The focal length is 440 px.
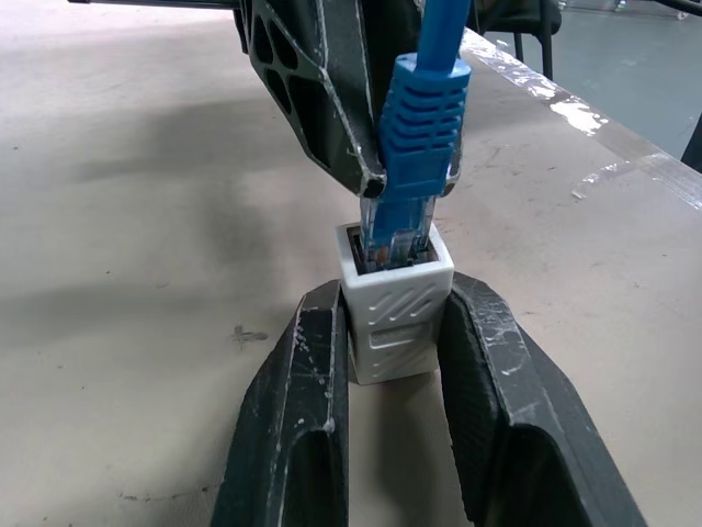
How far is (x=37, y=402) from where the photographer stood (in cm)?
9.0

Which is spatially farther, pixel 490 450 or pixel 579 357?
pixel 579 357

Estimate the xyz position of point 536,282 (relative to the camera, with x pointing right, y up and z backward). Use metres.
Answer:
(0.050, -0.005, -0.116)

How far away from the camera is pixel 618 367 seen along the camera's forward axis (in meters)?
0.098

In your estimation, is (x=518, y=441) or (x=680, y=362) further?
(x=680, y=362)

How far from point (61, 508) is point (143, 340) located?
0.116 feet

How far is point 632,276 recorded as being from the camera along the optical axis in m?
0.119

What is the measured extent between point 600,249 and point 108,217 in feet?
0.484

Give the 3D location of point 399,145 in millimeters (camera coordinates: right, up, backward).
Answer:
(7, 17, -63)

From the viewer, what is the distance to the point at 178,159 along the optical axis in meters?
0.154

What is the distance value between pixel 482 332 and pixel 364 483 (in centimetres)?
3.7

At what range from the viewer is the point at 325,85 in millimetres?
70

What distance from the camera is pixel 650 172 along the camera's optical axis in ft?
0.516

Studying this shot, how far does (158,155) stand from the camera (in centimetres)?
15.6

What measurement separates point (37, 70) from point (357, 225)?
0.213 m

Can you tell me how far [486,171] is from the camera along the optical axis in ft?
0.510

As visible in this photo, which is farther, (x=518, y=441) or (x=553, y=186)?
(x=553, y=186)

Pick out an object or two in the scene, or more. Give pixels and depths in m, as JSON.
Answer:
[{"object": "coupler", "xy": [395, 312], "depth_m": 0.082}]
